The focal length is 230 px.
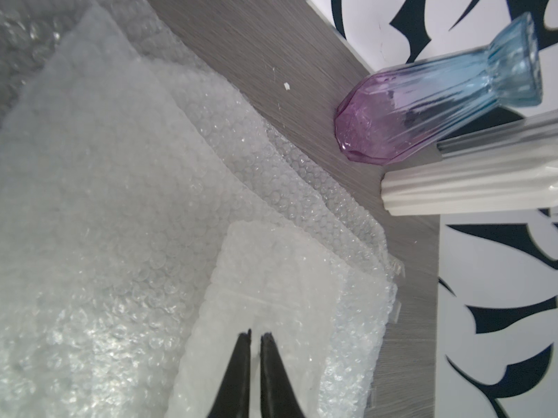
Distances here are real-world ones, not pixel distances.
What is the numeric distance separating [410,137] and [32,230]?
29.5 cm

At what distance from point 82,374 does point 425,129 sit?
1.009 ft

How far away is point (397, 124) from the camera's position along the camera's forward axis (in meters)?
0.24

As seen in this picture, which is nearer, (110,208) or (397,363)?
(110,208)

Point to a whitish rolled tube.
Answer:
(273, 275)

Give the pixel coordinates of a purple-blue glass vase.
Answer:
[426,109]

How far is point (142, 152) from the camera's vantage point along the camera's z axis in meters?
0.14

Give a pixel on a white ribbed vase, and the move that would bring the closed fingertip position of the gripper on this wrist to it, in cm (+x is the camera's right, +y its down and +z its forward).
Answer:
[498, 181], offset (22.2, -7.7, 15.5)

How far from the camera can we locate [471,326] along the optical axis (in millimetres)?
460

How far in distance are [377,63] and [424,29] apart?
0.06 meters

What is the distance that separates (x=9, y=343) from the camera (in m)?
0.10

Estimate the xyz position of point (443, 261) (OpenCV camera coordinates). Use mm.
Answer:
(284, 85, 434)

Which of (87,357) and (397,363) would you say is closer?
(87,357)

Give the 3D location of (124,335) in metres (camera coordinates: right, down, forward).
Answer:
(-0.089, 0.068, 0.127)

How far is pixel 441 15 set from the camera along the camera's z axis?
0.31 meters

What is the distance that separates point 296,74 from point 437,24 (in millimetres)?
219

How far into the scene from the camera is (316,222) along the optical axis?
23.6 centimetres

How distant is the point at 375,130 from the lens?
0.26 meters

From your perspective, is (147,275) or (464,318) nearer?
(147,275)

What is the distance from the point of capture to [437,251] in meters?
0.42
